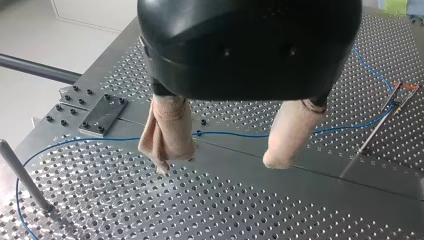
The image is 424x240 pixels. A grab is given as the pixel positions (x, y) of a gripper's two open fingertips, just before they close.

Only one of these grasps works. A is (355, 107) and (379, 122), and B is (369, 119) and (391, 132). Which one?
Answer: B

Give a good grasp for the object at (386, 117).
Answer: [[369, 125], [384, 134]]

